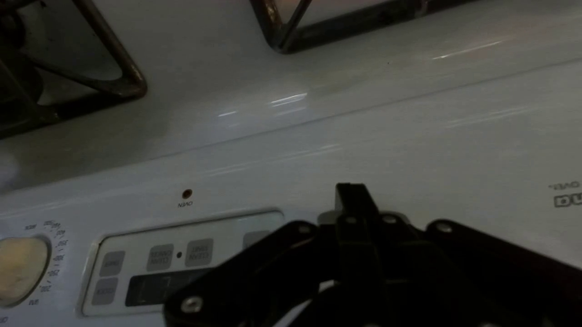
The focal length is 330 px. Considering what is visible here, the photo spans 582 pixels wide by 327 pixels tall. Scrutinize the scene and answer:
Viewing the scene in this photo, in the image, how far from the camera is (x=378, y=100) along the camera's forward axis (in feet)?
0.993

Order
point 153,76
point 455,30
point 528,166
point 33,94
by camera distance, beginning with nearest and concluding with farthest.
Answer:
point 528,166 < point 455,30 < point 33,94 < point 153,76

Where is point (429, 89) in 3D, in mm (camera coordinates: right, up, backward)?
(118, 66, -290)

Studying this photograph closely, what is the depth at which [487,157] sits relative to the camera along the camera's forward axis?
171 millimetres

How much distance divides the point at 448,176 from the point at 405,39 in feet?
0.548

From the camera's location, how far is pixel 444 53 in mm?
289

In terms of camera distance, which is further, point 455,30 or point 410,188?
point 455,30

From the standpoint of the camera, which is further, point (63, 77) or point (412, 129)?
point (63, 77)

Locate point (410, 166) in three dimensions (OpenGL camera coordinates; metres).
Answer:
(0.065, 0.000, -0.183)

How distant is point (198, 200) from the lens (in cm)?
22.4

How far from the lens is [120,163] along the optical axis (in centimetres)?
38.0

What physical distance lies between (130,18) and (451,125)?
29.6 centimetres

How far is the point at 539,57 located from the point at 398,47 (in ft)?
0.357

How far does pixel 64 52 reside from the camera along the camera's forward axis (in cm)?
35.9

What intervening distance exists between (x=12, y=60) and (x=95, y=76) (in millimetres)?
82

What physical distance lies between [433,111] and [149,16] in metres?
0.266

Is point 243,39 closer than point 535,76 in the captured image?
No

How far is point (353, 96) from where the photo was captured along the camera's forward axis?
0.311m

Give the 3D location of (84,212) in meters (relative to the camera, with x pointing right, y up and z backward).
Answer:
(-0.160, -0.036, -0.257)

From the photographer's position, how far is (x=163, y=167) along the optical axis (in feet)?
0.827

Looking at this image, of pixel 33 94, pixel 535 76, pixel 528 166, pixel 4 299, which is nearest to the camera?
pixel 528 166

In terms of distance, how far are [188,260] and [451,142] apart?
17.0 centimetres

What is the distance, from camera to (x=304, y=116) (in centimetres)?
32.0
